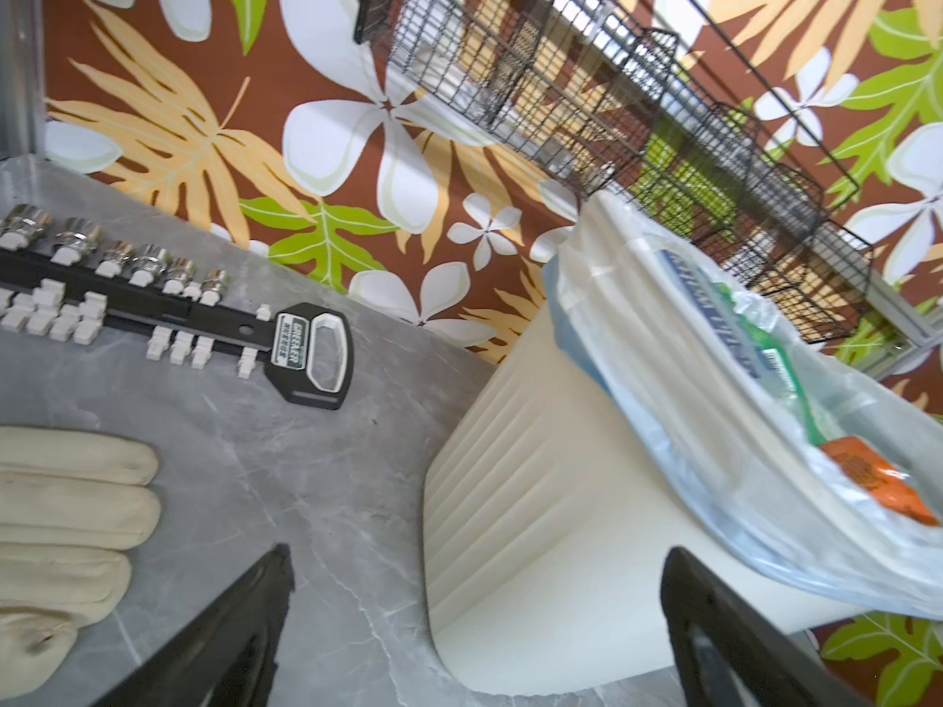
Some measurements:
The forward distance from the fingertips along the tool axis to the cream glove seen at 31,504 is 108 mm.
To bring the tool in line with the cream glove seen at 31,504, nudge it left.
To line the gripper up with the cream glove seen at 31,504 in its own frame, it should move 254 mm left and 90 mm down.
